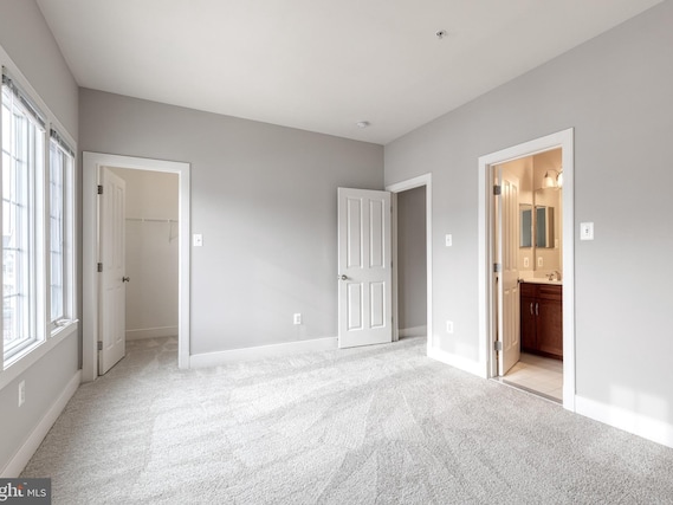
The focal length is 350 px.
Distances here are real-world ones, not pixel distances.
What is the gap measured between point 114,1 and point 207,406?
2.75 metres

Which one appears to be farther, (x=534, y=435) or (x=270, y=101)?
(x=270, y=101)

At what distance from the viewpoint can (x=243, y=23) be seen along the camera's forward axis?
2.29m

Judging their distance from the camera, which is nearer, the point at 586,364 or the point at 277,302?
the point at 586,364

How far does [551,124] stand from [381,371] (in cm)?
258

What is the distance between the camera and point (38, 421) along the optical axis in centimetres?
218

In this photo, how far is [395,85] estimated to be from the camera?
3084mm

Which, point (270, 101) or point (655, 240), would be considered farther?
point (270, 101)

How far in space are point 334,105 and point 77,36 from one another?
2.06m

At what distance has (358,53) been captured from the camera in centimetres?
261

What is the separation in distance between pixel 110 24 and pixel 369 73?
1.84 metres

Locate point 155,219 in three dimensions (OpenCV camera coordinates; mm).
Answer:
(-2547, -468, 5009)

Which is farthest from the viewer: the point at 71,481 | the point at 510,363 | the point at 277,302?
the point at 277,302

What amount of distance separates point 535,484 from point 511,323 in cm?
197

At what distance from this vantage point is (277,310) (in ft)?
13.2

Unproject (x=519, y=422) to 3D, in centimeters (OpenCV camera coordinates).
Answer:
(124, 115, 233)

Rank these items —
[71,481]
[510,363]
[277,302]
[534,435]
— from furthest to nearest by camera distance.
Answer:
[277,302]
[510,363]
[534,435]
[71,481]

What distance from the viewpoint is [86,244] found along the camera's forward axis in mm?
3226

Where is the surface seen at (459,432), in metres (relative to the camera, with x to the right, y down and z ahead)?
(0.79, 1.15, 2.22)

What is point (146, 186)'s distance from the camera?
496 cm

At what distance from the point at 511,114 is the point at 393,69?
1082mm

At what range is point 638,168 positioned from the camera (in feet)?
6.96

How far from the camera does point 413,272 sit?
5.02 m
